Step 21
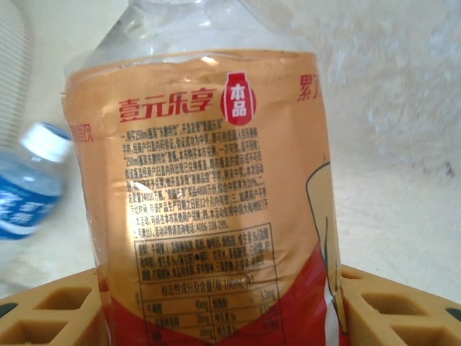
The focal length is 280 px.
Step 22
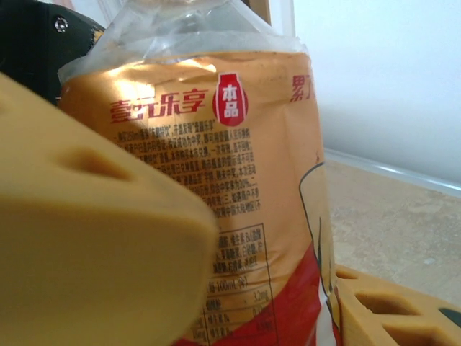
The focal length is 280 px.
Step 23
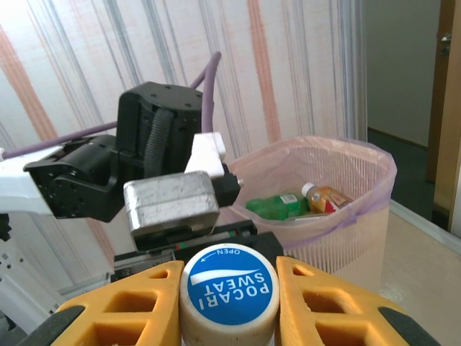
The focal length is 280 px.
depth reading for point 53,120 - 24.4 inches
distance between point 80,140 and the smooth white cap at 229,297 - 10.2 inches
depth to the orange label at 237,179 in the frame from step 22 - 2.3 inches
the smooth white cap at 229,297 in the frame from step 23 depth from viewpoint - 3.0 inches
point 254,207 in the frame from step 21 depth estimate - 2.4 inches
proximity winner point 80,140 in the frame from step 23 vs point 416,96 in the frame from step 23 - point 80,140 in the frame from step 23
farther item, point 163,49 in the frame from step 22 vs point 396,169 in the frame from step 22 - point 396,169 in the frame from step 22
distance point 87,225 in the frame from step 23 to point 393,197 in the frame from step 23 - 80.9 inches
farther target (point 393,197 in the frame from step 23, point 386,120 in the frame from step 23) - point 386,120 in the frame from step 23
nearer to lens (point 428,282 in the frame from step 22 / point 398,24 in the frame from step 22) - point 428,282 in the frame from step 22
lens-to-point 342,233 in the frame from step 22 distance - 19.1 inches
